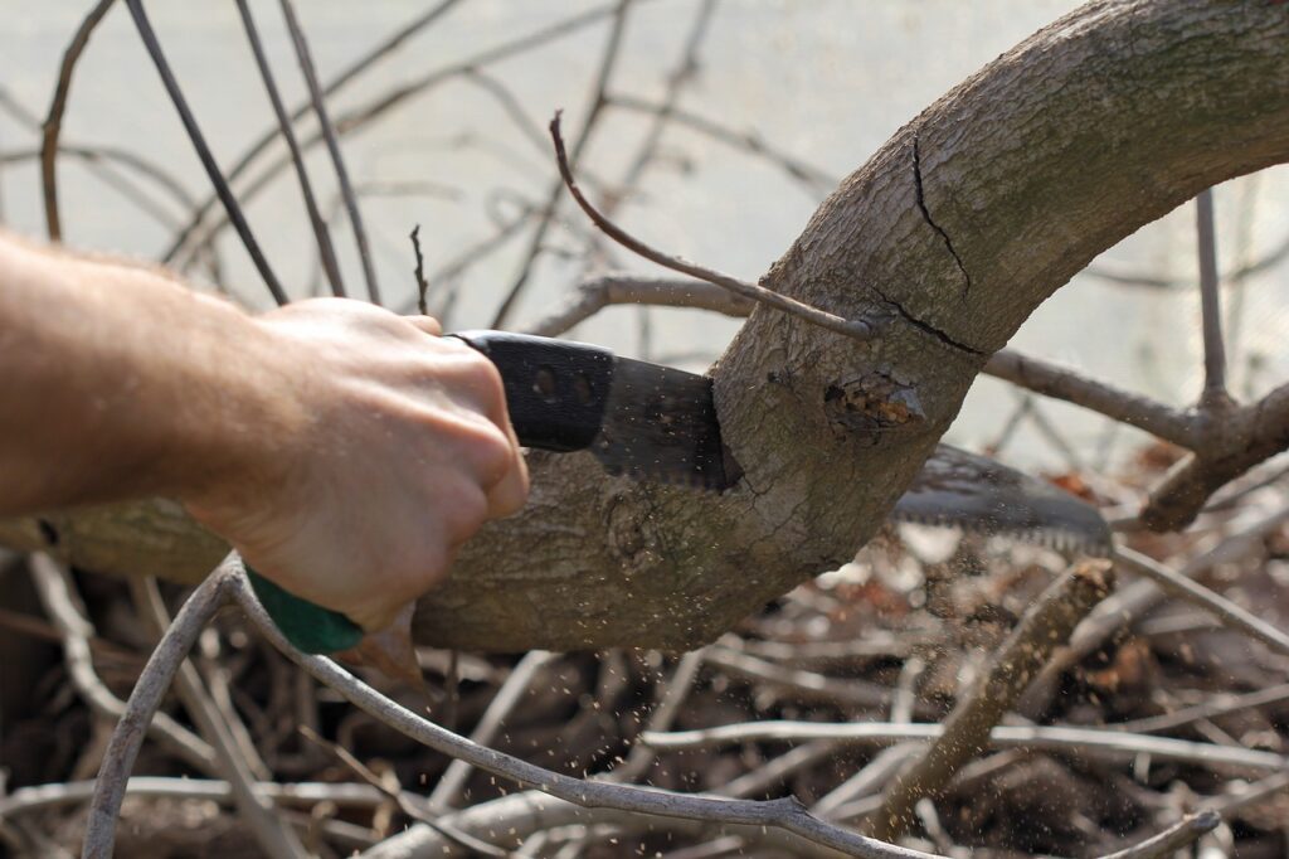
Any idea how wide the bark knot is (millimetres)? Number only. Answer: 35
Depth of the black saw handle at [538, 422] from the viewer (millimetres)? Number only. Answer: 650
